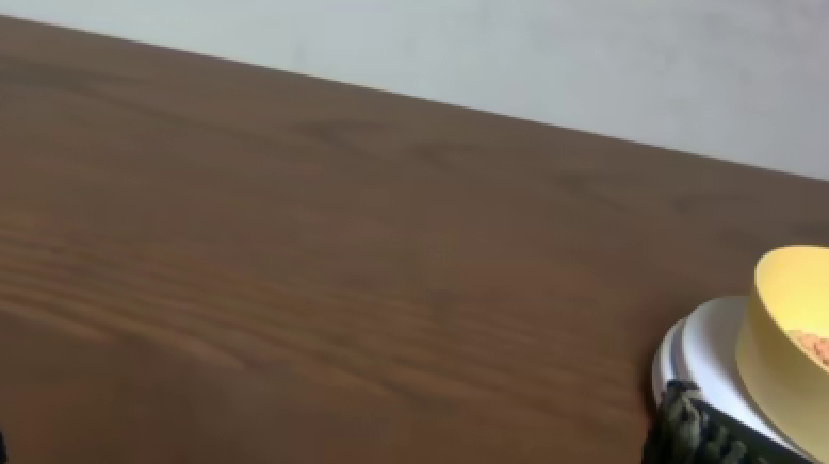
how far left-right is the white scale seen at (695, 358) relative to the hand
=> Right: 0.168 m.
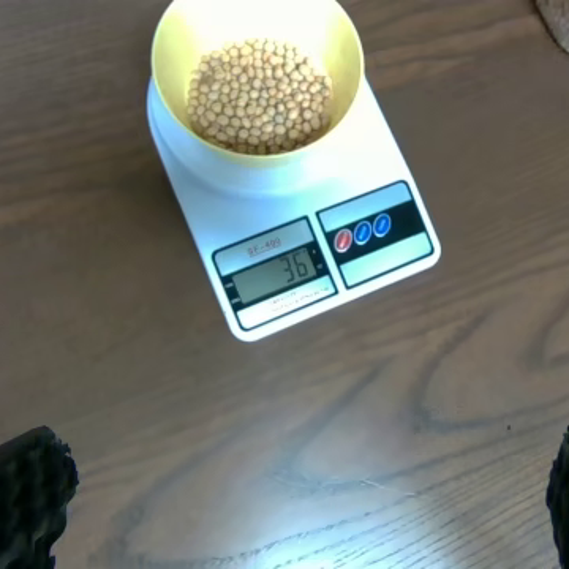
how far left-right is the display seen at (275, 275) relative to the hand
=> Left: 0.026 m.
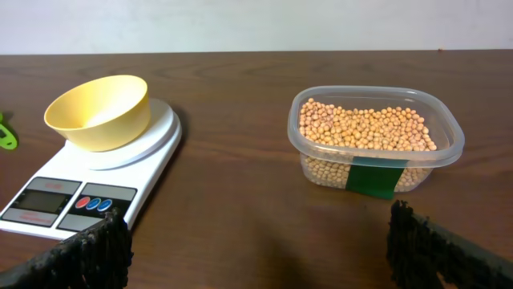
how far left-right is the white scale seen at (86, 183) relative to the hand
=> Left: 0.194 m.
